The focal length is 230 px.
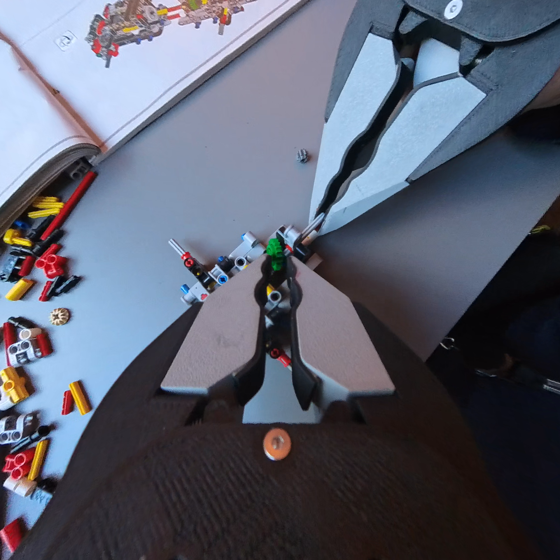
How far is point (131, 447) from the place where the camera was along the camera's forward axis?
0.052 m

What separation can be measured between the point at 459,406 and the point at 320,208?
20.0 centimetres

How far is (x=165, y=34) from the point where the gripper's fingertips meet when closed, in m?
0.222

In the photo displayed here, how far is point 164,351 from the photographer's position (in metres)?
0.075

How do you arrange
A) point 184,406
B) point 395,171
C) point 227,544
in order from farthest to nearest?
point 395,171, point 184,406, point 227,544

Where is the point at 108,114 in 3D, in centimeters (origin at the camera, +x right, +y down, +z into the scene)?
(-14.0, -13.4, 19.1)

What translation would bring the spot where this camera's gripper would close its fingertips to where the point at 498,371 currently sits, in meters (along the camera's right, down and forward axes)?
(0.168, 0.085, 0.028)

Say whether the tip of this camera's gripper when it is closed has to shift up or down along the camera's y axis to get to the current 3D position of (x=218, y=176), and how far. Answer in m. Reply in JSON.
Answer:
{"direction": "up", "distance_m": 0.068}

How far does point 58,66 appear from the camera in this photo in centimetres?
19.6

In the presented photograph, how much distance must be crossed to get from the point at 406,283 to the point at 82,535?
7.62 inches

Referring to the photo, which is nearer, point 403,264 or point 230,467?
point 230,467

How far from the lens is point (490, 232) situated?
7.21 inches

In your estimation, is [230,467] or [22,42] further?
[22,42]

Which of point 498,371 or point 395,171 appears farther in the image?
point 498,371

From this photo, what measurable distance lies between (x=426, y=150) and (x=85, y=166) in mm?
237

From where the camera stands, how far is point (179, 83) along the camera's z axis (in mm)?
193

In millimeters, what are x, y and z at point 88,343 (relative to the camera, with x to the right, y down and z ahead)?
(-139, 46, 171)

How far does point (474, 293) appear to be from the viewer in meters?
0.177

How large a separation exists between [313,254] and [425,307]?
3.67 inches

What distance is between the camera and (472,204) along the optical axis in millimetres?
186

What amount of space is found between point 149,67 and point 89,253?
16.2cm

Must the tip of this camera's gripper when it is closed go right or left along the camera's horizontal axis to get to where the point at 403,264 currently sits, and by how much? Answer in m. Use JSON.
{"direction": "right", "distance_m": 0.095}

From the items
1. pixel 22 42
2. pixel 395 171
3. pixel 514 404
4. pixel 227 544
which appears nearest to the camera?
pixel 227 544

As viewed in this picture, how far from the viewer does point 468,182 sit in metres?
0.189

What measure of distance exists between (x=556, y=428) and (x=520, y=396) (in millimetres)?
24

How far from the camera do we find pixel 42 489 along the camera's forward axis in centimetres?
15.2

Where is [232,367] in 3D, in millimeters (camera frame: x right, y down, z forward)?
(-14, 26, 70)
